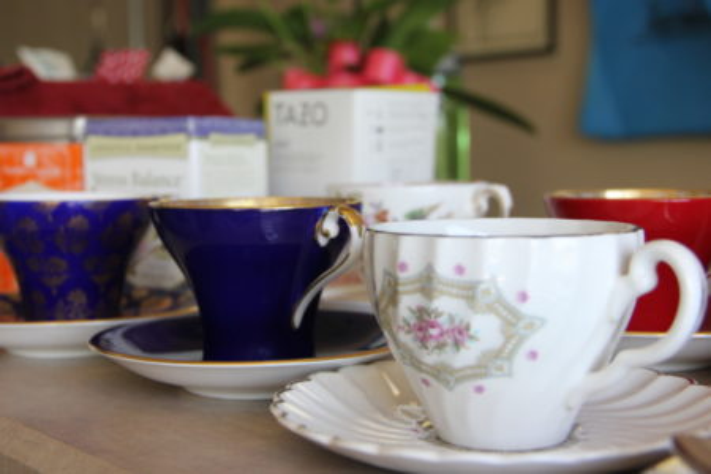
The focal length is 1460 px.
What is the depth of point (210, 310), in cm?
63.3
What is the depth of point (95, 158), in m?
0.839
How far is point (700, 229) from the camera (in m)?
0.619
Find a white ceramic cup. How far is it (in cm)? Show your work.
Location: (425, 199)
Endpoints: (329, 193), (512, 199)
Span in the image = √((512 − 329)² + (199 − 193)²) = 183 px
Physical span ≈ 9.7 cm
Distance = focal length × physical span / span in the image = 1460 × 9.7 / 183 = 77.4 cm
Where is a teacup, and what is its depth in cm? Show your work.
Location: (259, 267)
Endpoints: (184, 272), (356, 259)
Span in the image = √((356 − 184)² + (272 − 259)²) = 172 px
Physical span ≈ 7.3 cm
Distance = focal length × physical span / span in the image = 1460 × 7.3 / 172 = 62.0 cm
